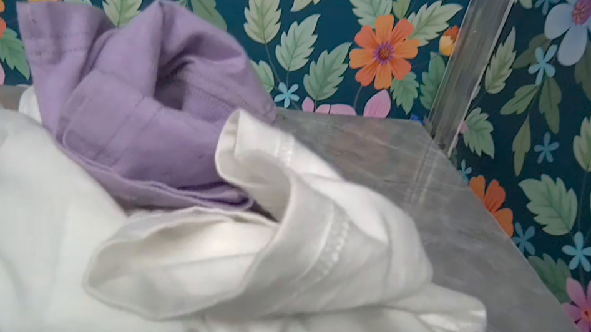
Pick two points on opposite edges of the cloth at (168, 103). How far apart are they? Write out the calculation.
Actual span ≈ 11.9 cm
Opposite edges: (40, 103), (273, 103)
Span in the image = 273 - 40 = 233 px
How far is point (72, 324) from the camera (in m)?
0.135
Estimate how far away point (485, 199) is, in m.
0.513
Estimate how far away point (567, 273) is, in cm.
39.4
